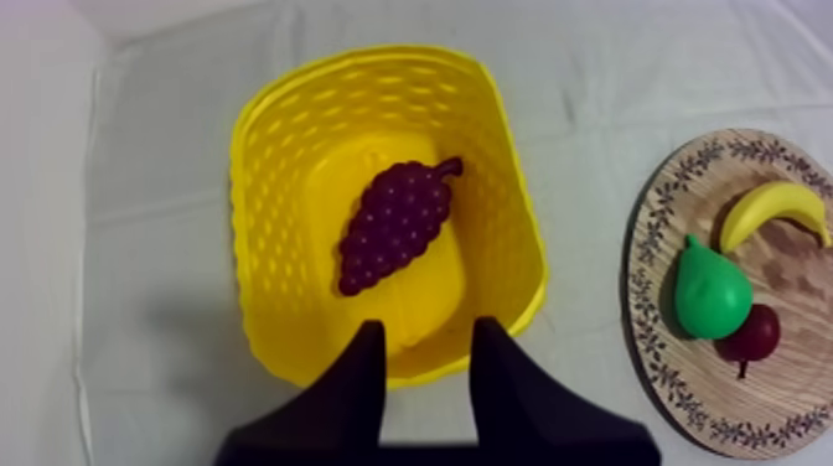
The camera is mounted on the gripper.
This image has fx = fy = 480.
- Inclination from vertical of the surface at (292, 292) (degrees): 12°
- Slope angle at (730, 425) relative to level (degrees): 9°
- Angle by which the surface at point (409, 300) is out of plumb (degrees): 89°
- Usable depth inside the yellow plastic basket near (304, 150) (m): 0.11 m
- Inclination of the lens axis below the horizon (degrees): 75°
